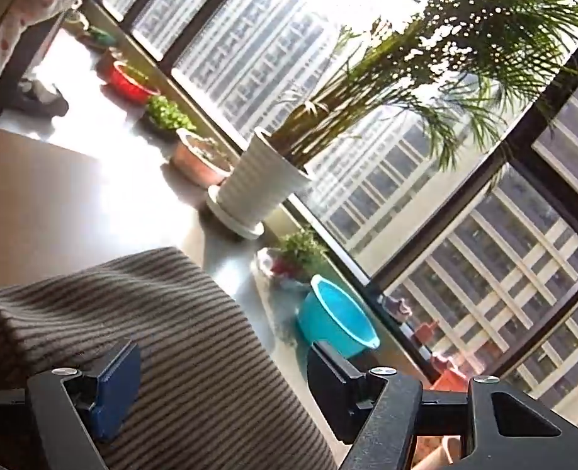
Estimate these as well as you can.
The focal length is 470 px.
- In this picture, how far from the camera is pixel x=220, y=11? In feet, please. Round it.
- The camera is 9 feet from pixel x=220, y=11.
- how far behind pixel x=48, y=257, depth-wise, is pixel x=385, y=114? In feet, please. Round it.
- By about 6 feet.
- What depth would a depth sensor at the camera report for pixel x=310, y=4? In feet, please. Round it.
- Its depth is about 8 feet.
- I need the depth offset of pixel x=189, y=18 relative to pixel x=527, y=269, please. In feet, please. Round it.
- Pixel x=189, y=18 is 3 feet farther back.
- How far is it from pixel x=385, y=114 over to pixel x=527, y=269? In feet, please. Round it.
- ~3 feet
- What's the range from the camera to pixel x=282, y=147? In feet, please. Round it.
- Depth: 7 feet.
